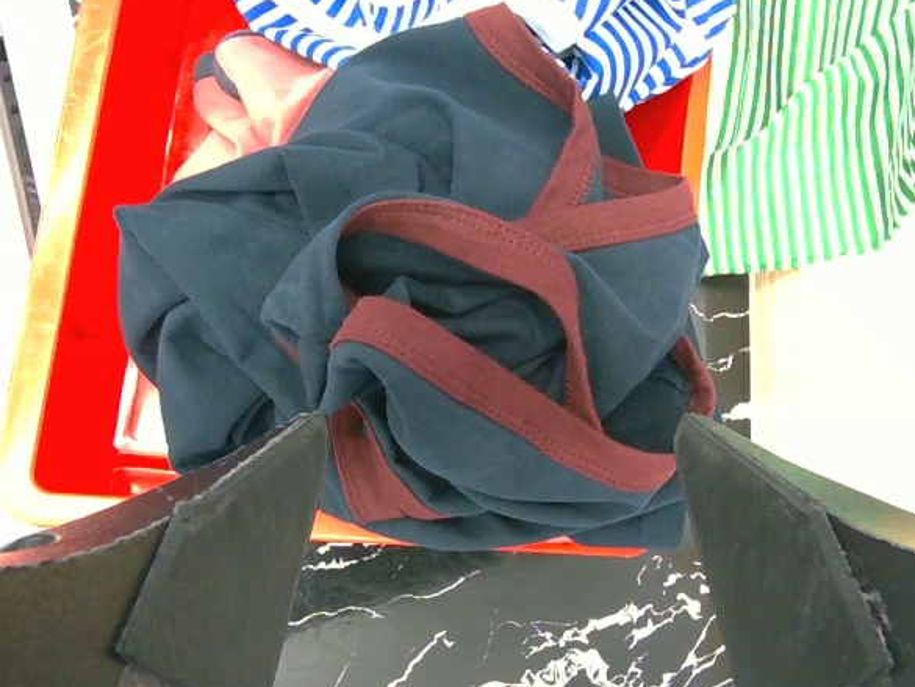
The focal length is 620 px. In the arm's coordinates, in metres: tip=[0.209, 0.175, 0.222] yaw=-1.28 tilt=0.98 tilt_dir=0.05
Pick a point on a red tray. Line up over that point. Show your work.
Red tray: at (82, 448)
Spot straight below the gripper: (451, 421)
Gap right in the picture ≈ -0.136 m
Gap up in the picture ≈ -0.014 m
Picture right, in the arm's axes = (cos(yaw), sin(yaw)) = (cos(-1.28), sin(-1.28)) = (0.287, -0.958)
Picture up, in the arm's axes = (-sin(yaw), cos(yaw)) = (0.958, 0.287)
Move = gap right × picture right + gap up × picture up = -0.136 × (0.287, -0.958) + (-0.014) × (0.958, 0.287) = (-0.052, 0.126) m
New position = tip + move = (0.209, 0.175) + (-0.052, 0.126) = (0.157, 0.301) m
Length of the move = √((-0.052)² + 0.126²) = 0.136 m
Lined up before the move (within 0.02 m)? 0.136 ≥ 0.02, so no
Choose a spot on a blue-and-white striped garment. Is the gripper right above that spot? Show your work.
Blue-and-white striped garment: at (631, 30)
Spot straight below the gripper: (451, 421)
Gap right in the picture ≈ 0.091 m
Gap up in the picture ≈ 0.169 m
Picture right, in the arm's axes = (cos(yaw), sin(yaw)) = (cos(-1.28), sin(-1.28)) = (0.287, -0.958)
Picture up, in the arm's axes = (-sin(yaw), cos(yaw)) = (0.958, 0.287)
Move = gap right × picture right + gap up × picture up = 0.091 × (0.287, -0.958) + 0.169 × (0.958, 0.287) = (0.188, -0.039) m
New position = tip + move = (0.209, 0.175) + (0.188, -0.039) = (0.397, 0.136) m
Length of the move = √(0.188² + (-0.039)²) = 0.192 m
Lined up (within 0.02 m)? 0.192 ≥ 0.02, so no
